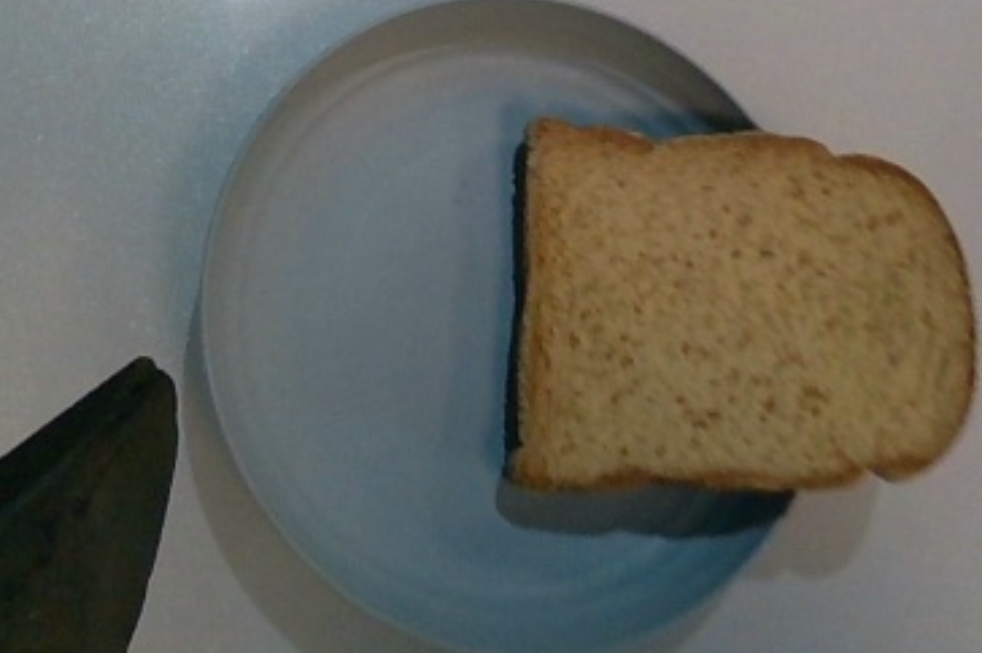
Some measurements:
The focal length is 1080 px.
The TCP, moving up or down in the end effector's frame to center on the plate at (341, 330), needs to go 12.8 cm down.
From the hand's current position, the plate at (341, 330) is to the left.
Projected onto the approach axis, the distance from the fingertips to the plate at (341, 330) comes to 17.5 cm.
